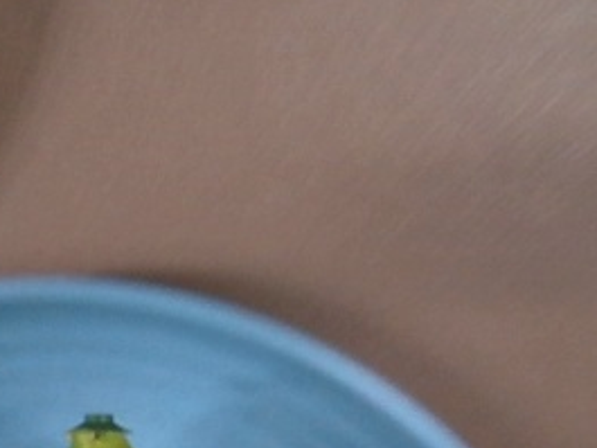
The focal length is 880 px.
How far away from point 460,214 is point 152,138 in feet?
0.189

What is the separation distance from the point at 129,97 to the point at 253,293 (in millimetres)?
42

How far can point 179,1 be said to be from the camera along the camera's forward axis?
0.524ft

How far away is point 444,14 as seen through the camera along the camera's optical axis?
6.41 inches

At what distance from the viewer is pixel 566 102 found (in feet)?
0.540

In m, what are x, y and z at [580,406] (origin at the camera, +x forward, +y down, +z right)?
(0.167, 0.034, 0.052)

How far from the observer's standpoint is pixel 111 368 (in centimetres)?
15.5

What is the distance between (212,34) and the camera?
160mm

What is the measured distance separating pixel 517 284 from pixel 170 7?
8.0 centimetres

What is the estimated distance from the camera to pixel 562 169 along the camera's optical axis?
0.165 m

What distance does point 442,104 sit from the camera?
6.43 inches

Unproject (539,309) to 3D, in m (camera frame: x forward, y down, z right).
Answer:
(0.166, 0.016, 0.044)

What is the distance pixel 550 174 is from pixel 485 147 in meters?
0.013

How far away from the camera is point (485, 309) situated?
165 millimetres

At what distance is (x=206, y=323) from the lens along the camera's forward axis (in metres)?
0.154

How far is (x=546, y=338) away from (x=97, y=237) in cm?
8.5

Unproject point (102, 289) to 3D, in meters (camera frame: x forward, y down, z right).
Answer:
(0.150, 0.011, -0.034)
